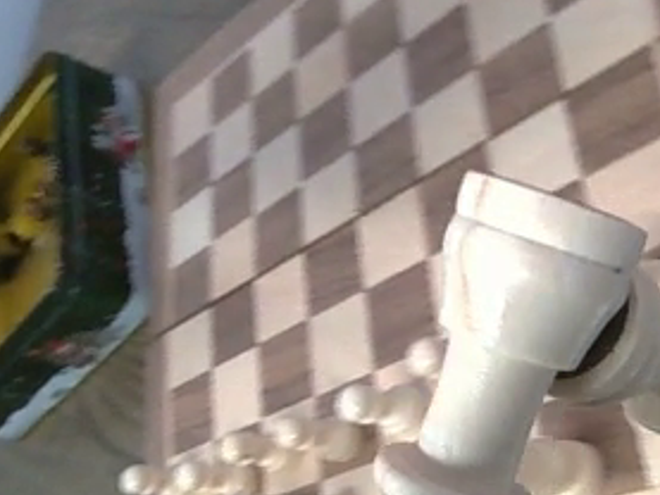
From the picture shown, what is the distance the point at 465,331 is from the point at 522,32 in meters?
0.232

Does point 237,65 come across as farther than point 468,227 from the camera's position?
Yes

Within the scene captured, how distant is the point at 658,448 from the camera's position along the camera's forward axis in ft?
0.739

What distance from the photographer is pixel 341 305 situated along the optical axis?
332 mm

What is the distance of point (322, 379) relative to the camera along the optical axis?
1.084 ft

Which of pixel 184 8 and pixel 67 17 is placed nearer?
pixel 184 8

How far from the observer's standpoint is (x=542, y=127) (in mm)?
281

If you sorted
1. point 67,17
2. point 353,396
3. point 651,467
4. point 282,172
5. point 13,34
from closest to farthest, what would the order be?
point 651,467
point 353,396
point 282,172
point 67,17
point 13,34

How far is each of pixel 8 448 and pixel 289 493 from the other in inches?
12.31

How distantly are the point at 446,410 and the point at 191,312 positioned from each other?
32.9cm

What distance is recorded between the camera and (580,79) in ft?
0.900

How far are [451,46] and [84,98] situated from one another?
0.276 metres

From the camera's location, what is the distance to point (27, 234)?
631 millimetres

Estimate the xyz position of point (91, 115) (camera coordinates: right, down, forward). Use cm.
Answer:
(-13.1, -7.4, 52.8)

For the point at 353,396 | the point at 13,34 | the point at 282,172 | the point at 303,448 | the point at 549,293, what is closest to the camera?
the point at 549,293

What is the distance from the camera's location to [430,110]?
1.058 ft

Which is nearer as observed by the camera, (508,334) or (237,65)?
(508,334)

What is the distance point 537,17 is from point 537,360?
233 millimetres

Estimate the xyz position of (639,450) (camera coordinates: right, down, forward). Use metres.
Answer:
(0.078, 0.051, 0.229)

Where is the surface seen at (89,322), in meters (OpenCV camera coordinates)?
(-0.121, 0.038, 0.481)

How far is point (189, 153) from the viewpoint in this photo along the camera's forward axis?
1.470 feet

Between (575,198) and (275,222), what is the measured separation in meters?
0.146

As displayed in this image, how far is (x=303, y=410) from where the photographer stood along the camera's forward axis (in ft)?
1.097
